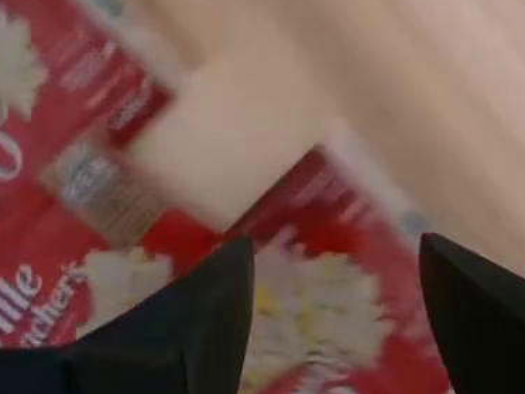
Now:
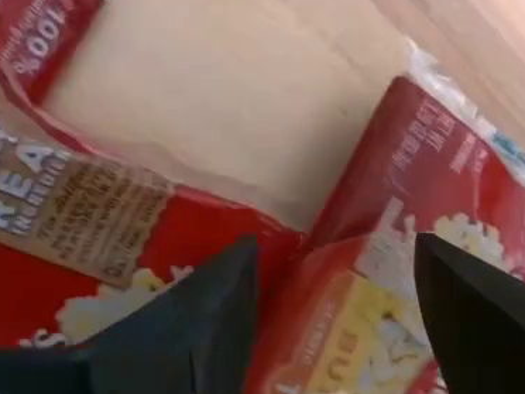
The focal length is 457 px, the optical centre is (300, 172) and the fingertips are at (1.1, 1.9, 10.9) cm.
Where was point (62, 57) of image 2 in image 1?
[140, 122]
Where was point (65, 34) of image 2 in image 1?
[143, 111]
